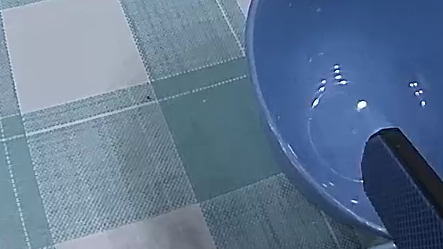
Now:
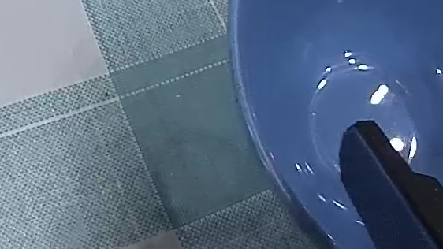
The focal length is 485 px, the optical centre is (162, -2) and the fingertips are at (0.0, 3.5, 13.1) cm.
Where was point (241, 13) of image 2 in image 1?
[256, 36]
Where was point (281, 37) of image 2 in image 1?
[285, 52]
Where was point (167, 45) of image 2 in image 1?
[197, 62]
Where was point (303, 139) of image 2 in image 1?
[301, 131]
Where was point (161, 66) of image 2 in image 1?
[193, 78]
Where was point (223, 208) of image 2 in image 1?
[238, 188]
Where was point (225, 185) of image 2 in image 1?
[244, 171]
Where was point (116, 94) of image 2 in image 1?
[156, 97]
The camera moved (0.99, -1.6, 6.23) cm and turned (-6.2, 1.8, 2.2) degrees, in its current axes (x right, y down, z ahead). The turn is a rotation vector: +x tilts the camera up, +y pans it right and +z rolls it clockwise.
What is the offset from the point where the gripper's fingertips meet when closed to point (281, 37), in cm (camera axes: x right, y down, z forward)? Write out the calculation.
In image 1: (285, 52)
Lens distortion: small
Corrected for the turn = (285, 52) rotated by (6.2, -1.8, -2.2) degrees = (269, -5)
Disparity in y = -5 - 37 = -42 px
Pixels from centre = -5 - (-2) = -3 px
Depth = (focal length * move down - pixels from centre * move ahead) / disparity = (485 * (-1.6) - (-3) * 6.23) / (-42) = (-776 - (-18.69)) / (-42) = -757.31 / (-42) = 18.0 cm
Right of the camera = (x - centre x) * depth / focal length = (281 - 162) * 18.0 / 485 = 4.4 cm
Down from the camera = (y - centre y) * depth / focal length = (37 - (-2)) * 18.0 / 485 = 1.4 cm
From the fingertips = (right, down, depth) - fingertips = (4.4, 1.4, 18.0) - (0.0, 3.5, 13.1) = (4.4, -2.1, 4.9) cm
Is that point where the fingertips would close? no
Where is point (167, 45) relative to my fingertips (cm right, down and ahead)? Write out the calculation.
In image 1: (197, 62)
Lens distortion: small
Corrected for the turn = (197, 62) rotated by (6.2, -1.8, -2.2) degrees = (183, 8)
Disparity in y = 8 - 45 = -37 px
Pixels from centre = 8 - (-2) = 10 px
Depth = (focal length * move down - pixels from centre * move ahead) / disparity = (485 * (-1.6) - 10 * 6.23) / (-37) = (-776 - 62.3) / (-37) = -838.3 / (-37) = 22.7 cm
Right of the camera = (x - centre x) * depth / focal length = (167 - 162) * 22.7 / 485 = 0.2 cm
Down from the camera = (y - centre y) * depth / focal length = (45 - (-2)) * 22.7 / 485 = 2.2 cm
From the fingertips = (right, down, depth) - fingertips = (0.2, 2.2, 22.7) - (0.0, 3.5, 13.1) = (0.2, -1.3, 9.6) cm
Is that point where the fingertips would close? no
